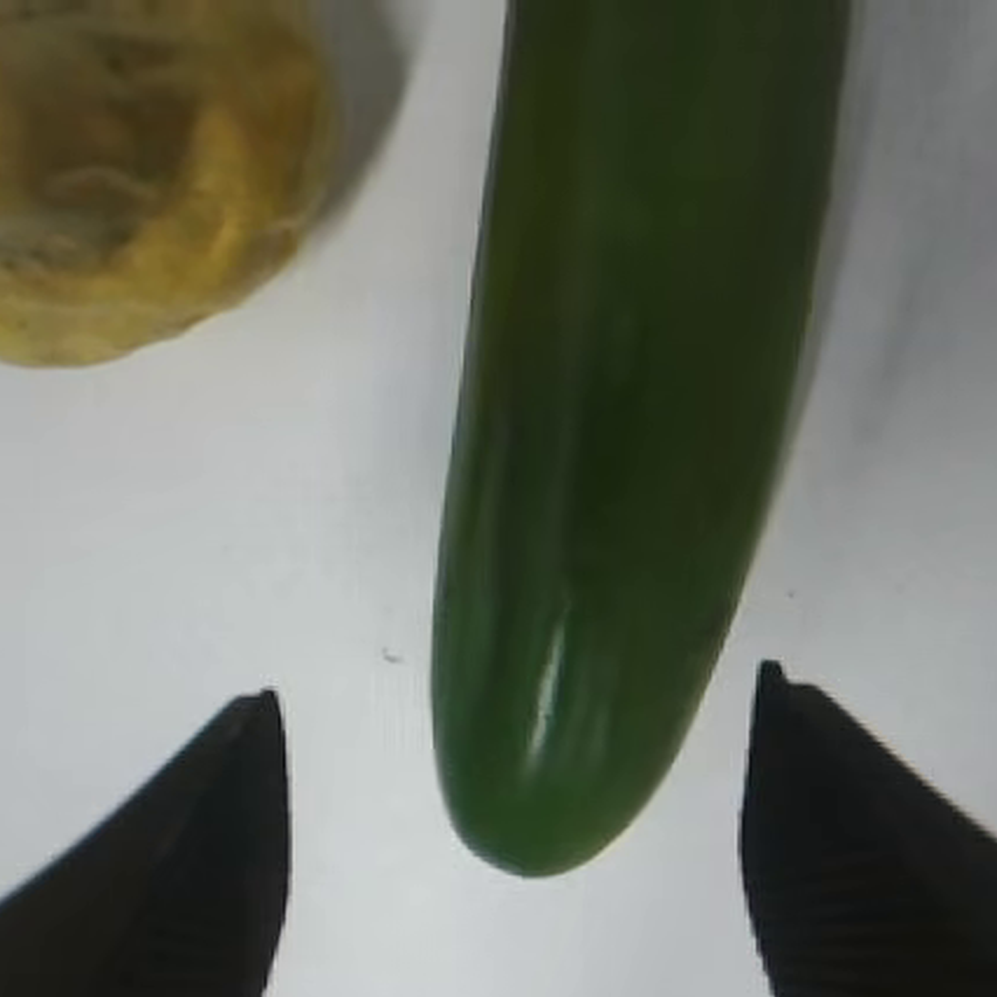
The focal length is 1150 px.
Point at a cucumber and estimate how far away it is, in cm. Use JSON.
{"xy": [640, 352], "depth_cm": 15.1}
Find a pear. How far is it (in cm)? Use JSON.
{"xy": [57, 164], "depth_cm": 12.3}
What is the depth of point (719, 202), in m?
0.149
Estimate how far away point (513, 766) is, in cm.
16.8
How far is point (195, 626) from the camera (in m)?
0.210
